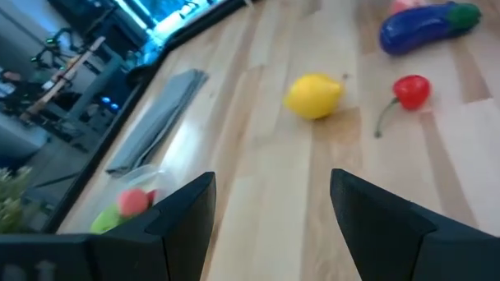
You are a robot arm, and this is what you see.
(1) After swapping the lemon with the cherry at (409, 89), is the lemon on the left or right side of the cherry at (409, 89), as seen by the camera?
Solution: Right
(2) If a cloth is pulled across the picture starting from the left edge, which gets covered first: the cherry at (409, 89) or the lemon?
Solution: The lemon
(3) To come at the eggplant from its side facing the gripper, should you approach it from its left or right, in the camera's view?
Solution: Left
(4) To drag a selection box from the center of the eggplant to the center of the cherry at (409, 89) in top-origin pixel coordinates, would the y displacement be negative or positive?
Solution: Positive
